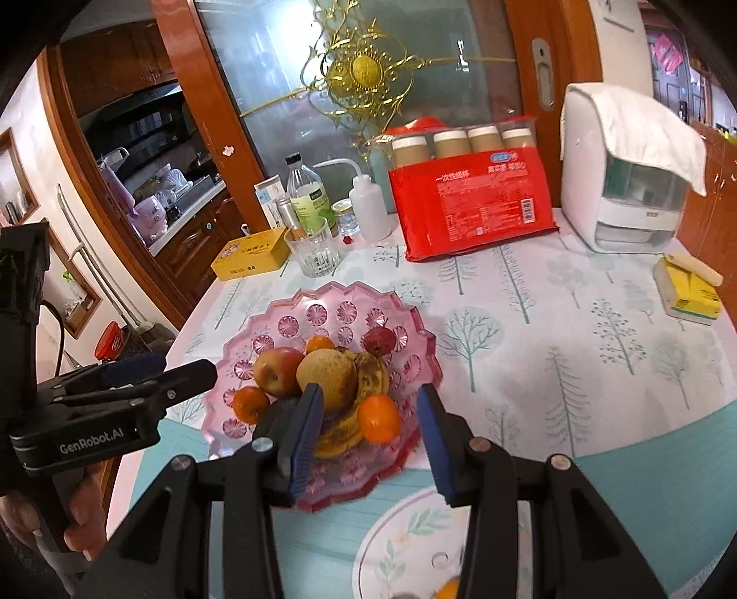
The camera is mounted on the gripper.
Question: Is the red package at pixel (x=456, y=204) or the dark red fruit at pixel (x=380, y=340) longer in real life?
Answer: The red package.

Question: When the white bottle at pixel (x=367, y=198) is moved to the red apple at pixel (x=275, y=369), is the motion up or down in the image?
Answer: Down.

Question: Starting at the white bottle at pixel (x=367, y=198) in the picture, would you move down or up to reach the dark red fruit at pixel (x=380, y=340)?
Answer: Down.

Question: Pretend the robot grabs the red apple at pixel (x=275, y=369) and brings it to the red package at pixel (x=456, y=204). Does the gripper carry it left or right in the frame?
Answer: Right.

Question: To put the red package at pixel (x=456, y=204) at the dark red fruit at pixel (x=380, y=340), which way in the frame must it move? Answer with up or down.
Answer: Down.

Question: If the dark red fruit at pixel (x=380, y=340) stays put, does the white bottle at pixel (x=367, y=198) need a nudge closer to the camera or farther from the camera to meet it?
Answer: Closer.

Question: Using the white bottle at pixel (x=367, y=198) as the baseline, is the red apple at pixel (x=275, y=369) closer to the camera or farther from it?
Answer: Closer.

